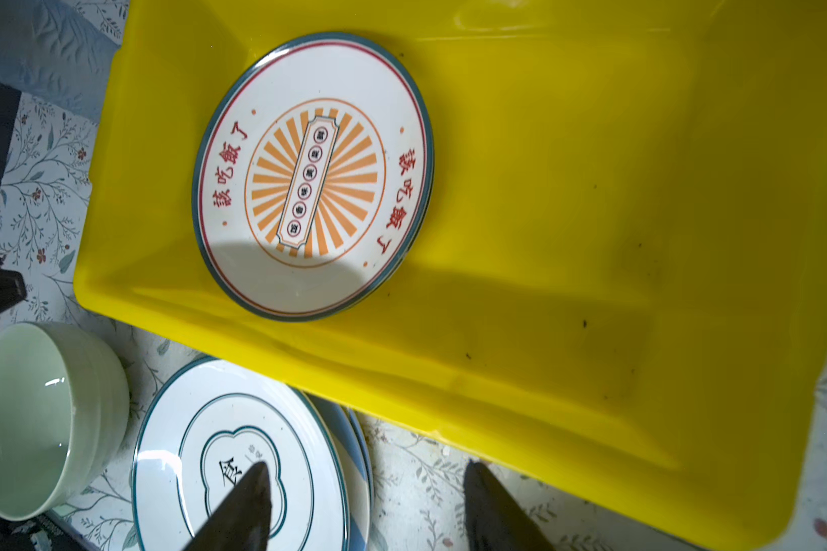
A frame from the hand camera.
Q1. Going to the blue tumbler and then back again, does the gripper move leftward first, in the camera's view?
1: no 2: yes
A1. 2

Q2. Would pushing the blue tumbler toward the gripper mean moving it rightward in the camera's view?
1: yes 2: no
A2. 1

